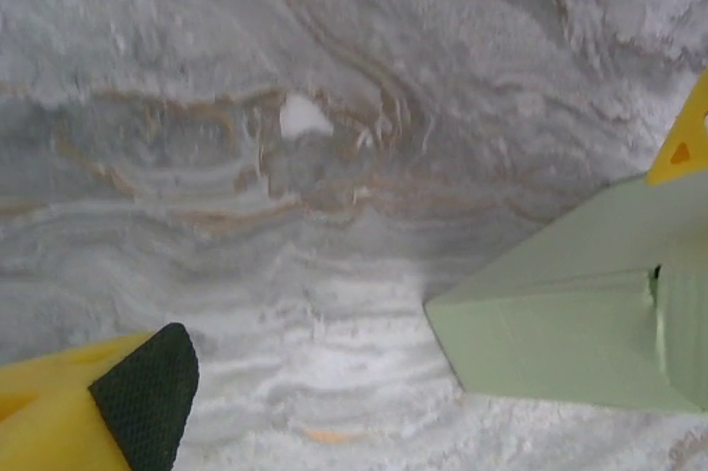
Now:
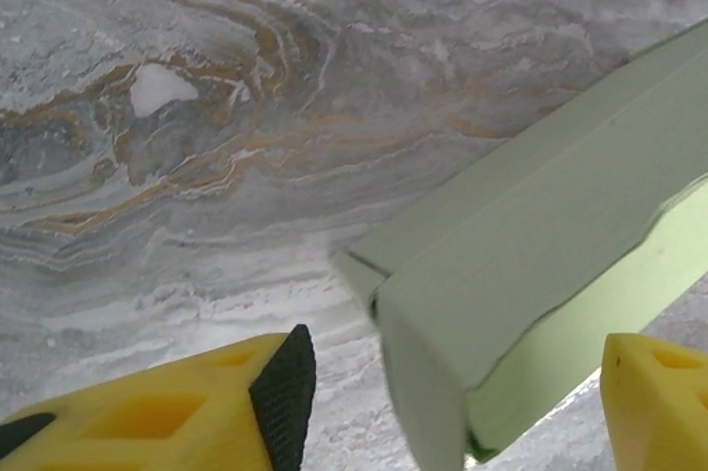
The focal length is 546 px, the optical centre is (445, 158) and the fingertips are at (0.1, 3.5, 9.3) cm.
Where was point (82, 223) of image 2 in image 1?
[220, 224]
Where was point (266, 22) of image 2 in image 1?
[389, 87]
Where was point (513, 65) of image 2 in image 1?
[545, 169]
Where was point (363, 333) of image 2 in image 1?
[442, 372]
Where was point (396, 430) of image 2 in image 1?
out of view
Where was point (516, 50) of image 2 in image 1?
[547, 159]
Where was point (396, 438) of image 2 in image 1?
out of view
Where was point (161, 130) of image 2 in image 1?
[300, 153]
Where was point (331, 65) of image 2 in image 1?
[432, 135]
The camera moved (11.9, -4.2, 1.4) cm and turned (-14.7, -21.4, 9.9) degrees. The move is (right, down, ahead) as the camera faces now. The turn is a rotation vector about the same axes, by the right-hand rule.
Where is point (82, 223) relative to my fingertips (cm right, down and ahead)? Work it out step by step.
Same point in image 1: (220, 224)
Lens distortion: small
Corrected for the turn = (220, 224) rotated by (14.7, 21.4, -9.9) degrees = (438, 100)
Shift in x = 438 - 82 = 356 px
Pixels from centre = 438 - 445 = -7 px
Depth = (focal length × move right - pixels from centre × move ahead) / shift = (546 × 11.9 - (-7) × 1.4) / 356 = (6497.4 - (-9.8)) / 356 = 6507.2 / 356 = 18.3 cm
Right of the camera ≈ -12.4 cm
Down from the camera ≈ 2.2 cm
Offset = (right, down, depth) - fingertips = (-12.4, 2.2, 18.3) - (0.1, 3.5, 9.3) = (-12.5, -1.3, 9.0) cm
If I closed now, would that point be between the fingertips? no
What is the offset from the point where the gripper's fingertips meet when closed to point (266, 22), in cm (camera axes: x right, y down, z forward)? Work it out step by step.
Same point in image 1: (389, 87)
Lens distortion: small
Corrected for the turn = (389, 87) rotated by (14.7, 21.4, -9.9) degrees = (574, -76)
Shift in x = 574 - 266 = 308 px
Pixels from centre = 574 - 445 = 129 px
Depth = (focal length × move right - pixels from centre × move ahead) / shift = (546 × 11.9 - 129 × 1.4) / 308 = (6497.4 - 180.6) / 308 = 6316.8 / 308 = 20.5 cm
Right of the camera = (x - centre x) × depth / focal length = (266 - 445) × 20.5 / 546 = -6.7 cm
Down from the camera = (y - centre y) × depth / focal length = (22 - 158) × 20.5 / 546 = -5.1 cm
Offset = (right, down, depth) - fingertips = (-6.7, -5.1, 20.5) - (0.1, 3.5, 9.3) = (-6.8, -8.6, 11.2) cm
If I closed now, would that point be between the fingertips? no
